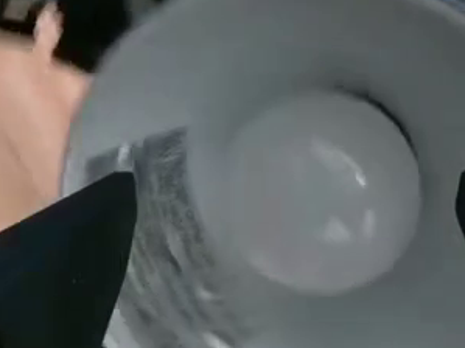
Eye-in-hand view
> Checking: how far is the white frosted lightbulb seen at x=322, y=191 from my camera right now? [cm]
Its depth is about 17.8 cm.
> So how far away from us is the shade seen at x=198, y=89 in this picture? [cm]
Roughly 16.0 cm.
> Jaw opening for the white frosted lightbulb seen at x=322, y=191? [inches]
Around 2.7 in, I'd say.
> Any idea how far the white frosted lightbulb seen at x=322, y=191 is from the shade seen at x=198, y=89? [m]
0.058 m or so.
